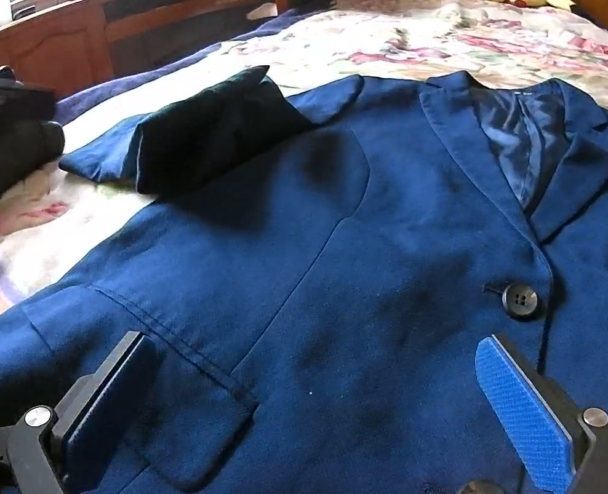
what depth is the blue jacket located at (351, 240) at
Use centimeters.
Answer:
23.5
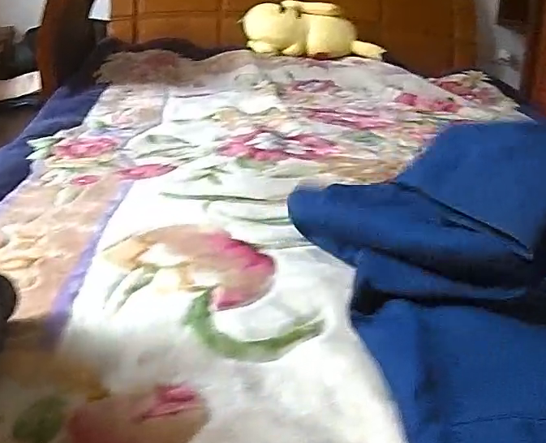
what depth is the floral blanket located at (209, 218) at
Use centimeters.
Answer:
52.0
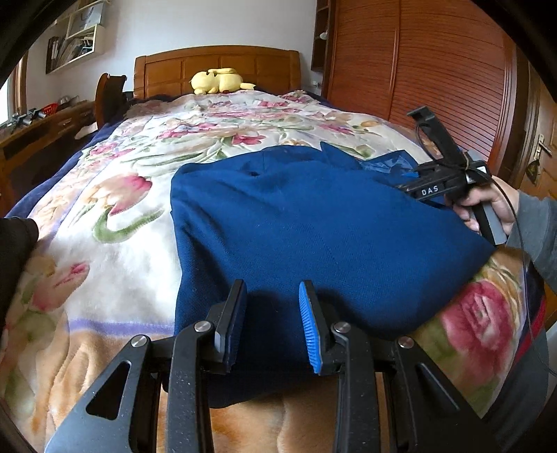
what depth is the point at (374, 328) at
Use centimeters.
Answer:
11.2
